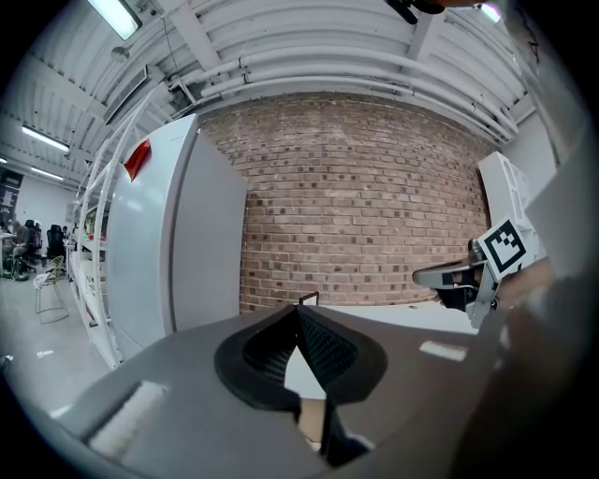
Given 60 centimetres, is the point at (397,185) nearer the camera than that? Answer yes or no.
no

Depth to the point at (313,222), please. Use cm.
Looks like 86.3 centimetres.

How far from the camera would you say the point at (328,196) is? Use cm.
Depth: 86.8 centimetres.

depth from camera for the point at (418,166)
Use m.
Roughly 0.818 metres.

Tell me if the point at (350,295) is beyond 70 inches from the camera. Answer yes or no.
no

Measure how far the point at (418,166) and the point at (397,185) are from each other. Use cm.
About 31.3 centimetres, straight-line.

